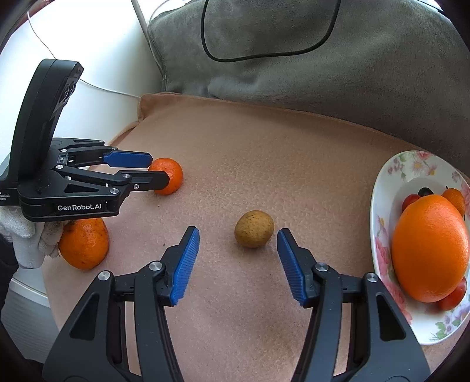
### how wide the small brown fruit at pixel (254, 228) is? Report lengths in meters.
0.026 m

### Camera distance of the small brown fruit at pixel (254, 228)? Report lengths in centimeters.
12.3 cm

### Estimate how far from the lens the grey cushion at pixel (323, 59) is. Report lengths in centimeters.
13.2 cm

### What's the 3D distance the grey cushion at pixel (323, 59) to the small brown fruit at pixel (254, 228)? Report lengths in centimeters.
17.3 cm

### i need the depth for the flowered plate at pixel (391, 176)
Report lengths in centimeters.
11.3 cm

